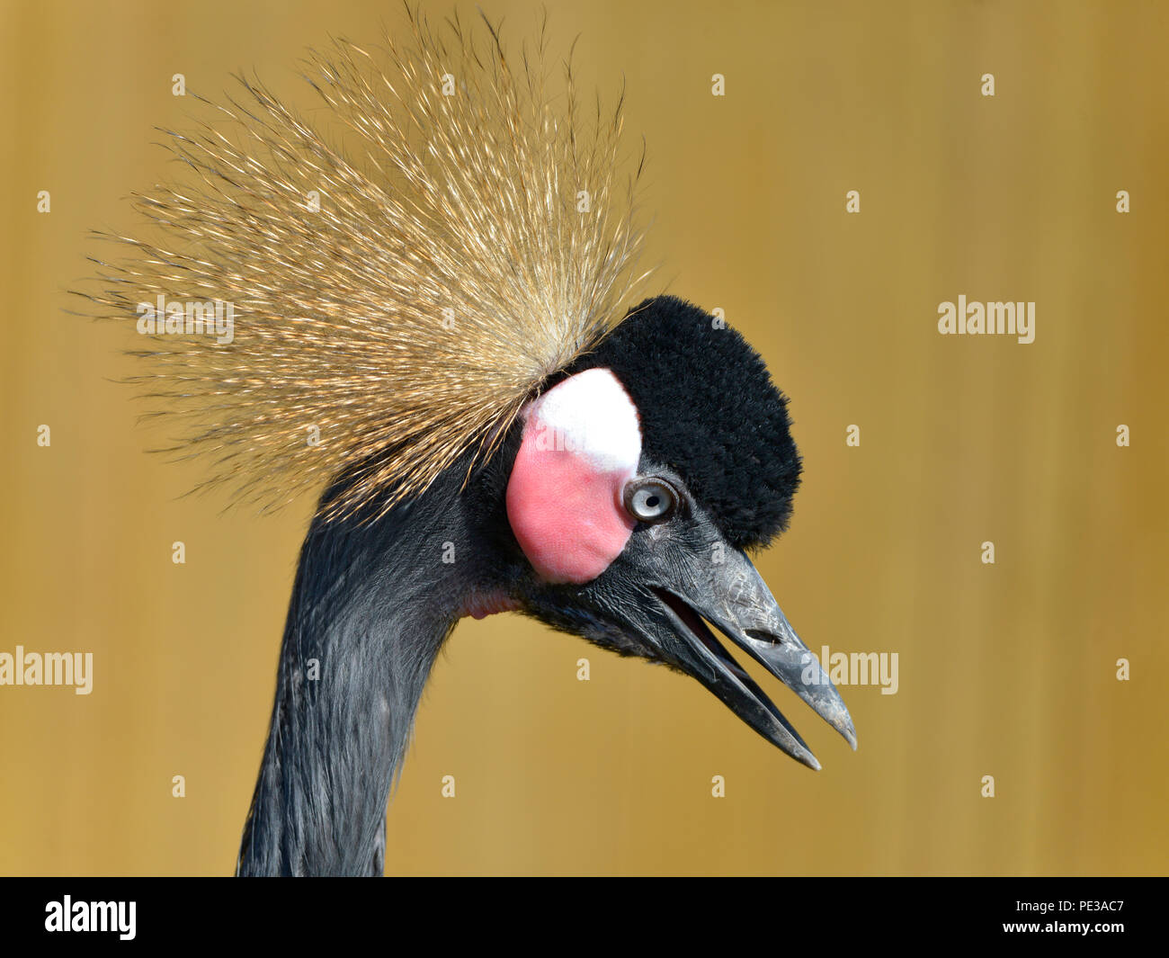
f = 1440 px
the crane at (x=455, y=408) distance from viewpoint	14.1 in
